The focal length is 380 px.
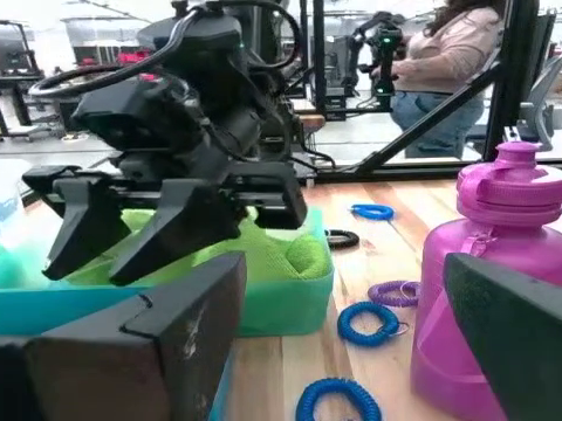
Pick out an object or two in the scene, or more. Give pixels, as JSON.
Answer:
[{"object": "person", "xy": [443, 59]}]

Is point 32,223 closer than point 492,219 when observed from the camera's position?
No

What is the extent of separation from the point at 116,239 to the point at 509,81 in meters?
0.792

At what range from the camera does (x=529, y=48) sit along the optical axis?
707mm

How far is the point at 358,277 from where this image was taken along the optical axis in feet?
1.367

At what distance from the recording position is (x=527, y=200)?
18.8 centimetres

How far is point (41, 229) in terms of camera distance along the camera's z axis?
0.553m

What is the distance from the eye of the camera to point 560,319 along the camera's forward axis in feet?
0.193

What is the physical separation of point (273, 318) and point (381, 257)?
19.5 centimetres

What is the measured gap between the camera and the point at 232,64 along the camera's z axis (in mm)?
278

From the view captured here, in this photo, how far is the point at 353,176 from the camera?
0.749 meters

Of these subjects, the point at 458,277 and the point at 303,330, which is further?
the point at 303,330

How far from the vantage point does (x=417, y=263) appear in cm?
43.9

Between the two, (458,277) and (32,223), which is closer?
(458,277)

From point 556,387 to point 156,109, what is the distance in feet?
0.761

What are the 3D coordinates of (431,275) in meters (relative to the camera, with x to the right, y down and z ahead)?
(0.094, 0.041, 0.230)

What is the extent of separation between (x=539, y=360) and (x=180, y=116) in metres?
0.227

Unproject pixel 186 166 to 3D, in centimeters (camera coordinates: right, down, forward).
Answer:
(-6.2, -2.9, 25.5)
